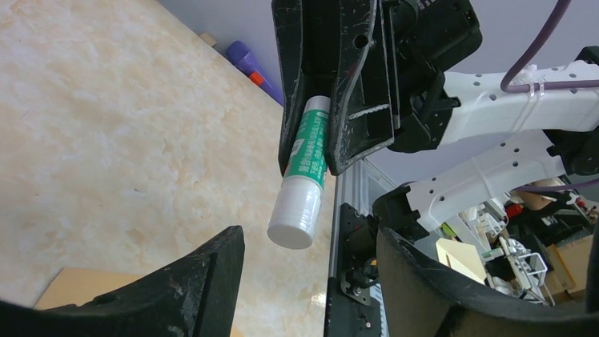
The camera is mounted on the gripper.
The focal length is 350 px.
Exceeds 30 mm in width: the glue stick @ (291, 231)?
No.

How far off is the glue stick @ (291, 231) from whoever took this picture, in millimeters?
Roughly 141 mm.

